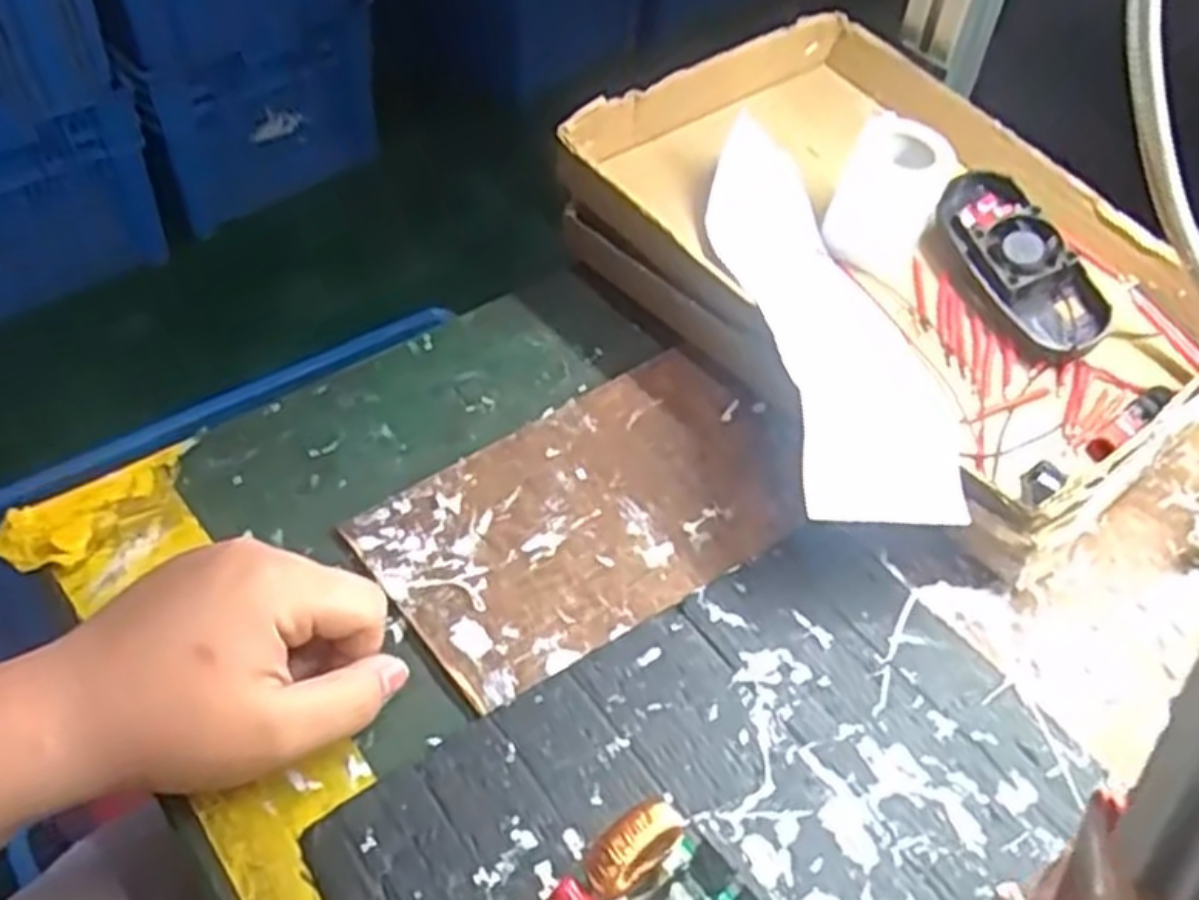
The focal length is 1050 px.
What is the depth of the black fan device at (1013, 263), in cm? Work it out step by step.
Endpoints: (956, 176), (1088, 350)
Real size ≈ 11.0 cm
Size in pixels = √((1088 - 956)² + (350 - 176)²) = 218 px
Depth = focal length × real size / size in pixels = 1050 × 11.0 / 218 = 53.0 cm
